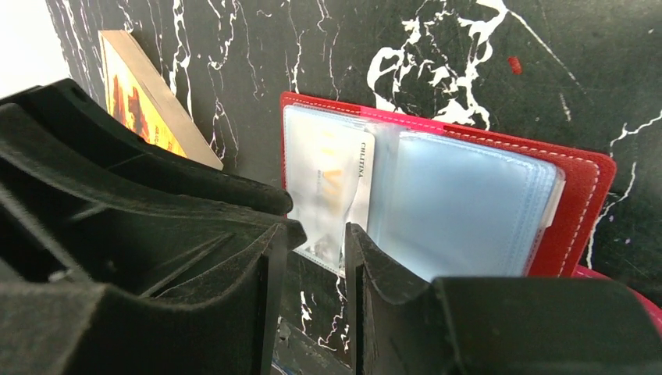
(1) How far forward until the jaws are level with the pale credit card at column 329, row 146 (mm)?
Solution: 46
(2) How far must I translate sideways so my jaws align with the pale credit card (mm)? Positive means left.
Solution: -8
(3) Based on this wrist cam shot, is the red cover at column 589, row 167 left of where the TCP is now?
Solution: No.
